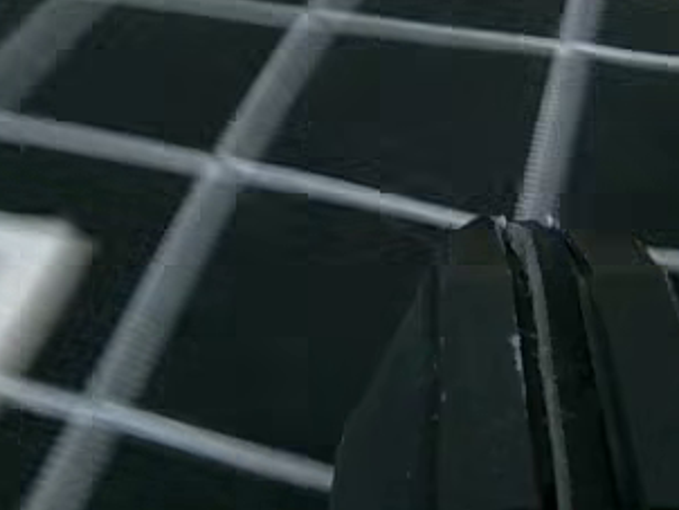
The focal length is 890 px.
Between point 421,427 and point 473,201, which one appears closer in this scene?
point 421,427

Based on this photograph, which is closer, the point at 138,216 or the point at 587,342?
the point at 587,342

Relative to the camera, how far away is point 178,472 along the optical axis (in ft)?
0.324

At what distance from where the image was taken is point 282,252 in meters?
0.116

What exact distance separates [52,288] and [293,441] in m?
0.040

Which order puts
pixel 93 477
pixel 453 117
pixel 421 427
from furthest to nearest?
1. pixel 453 117
2. pixel 93 477
3. pixel 421 427

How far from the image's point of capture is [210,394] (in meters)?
0.104

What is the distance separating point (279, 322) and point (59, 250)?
0.108ft

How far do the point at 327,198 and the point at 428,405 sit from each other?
59mm

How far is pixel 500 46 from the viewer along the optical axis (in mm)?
136

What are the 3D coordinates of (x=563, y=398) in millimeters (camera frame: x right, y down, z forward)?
(17, 11, 65)

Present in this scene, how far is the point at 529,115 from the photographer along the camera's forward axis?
126 millimetres

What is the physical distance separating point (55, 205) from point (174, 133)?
0.063ft

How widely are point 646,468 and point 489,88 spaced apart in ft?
0.271

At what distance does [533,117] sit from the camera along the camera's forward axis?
126 mm

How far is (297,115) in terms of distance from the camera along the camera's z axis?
0.431 feet

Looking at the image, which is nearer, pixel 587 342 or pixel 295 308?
pixel 587 342

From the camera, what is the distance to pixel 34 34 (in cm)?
15.1

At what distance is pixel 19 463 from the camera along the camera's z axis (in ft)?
0.340

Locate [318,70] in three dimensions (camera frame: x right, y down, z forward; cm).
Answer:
(-0.3, -2.9, 13.7)

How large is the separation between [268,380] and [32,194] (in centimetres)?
4.8

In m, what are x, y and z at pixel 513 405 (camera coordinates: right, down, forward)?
(0.012, 0.011, 0.063)

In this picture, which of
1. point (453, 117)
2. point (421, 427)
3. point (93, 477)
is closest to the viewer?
point (421, 427)
